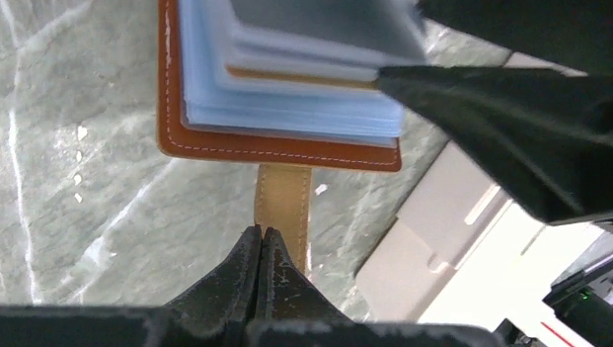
How far does the spot at pixel [275, 251] lie from the point of view of this shot? Reply in plain English.
That's 4.6 inches.

Would the spot at pixel [69, 100] be more than 3 inches from the camera in this shot? Reply YES or NO.
YES

Estimate how far from the lens the spot at pixel [278, 241] is. Reply in plain English.
It's 4.9 inches away.

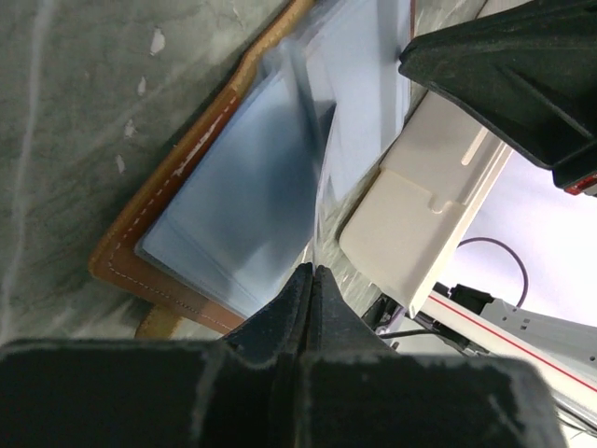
How far does the spot at pixel [560, 277] lie from the point of view of this shot? Reply in plain English.
That's 29.9 inches.

Would the spot at pixel [549, 19] be more than 2.4 inches from the camera in this shot? Reply YES or NO.
YES

Estimate how far from the lens the spot at pixel [197, 328] is. Reply in plain English.
It's 6.7 inches away.

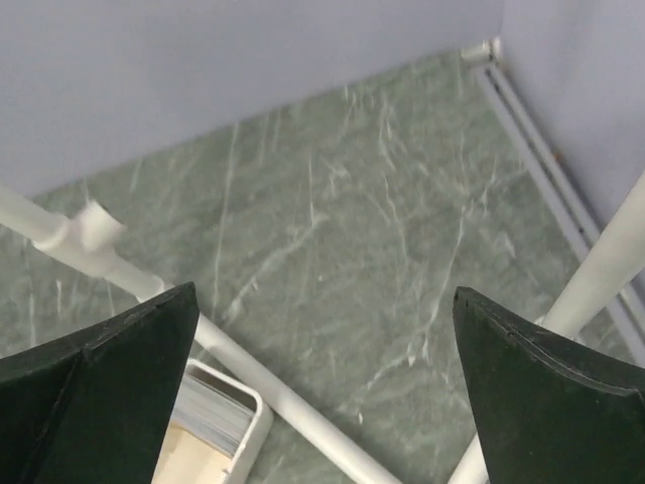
How far does the spot at pixel [154, 441] lie from the point of view of this shot? Reply in plain English.
That's 4.7 inches.

Would the spot at pixel [501, 426] be more than 6 inches from the camera in this shot? Reply YES or NO.
NO

Estimate how far from the lens the spot at pixel [412, 443] is. Reply in plain English.
It's 15.9 inches away.

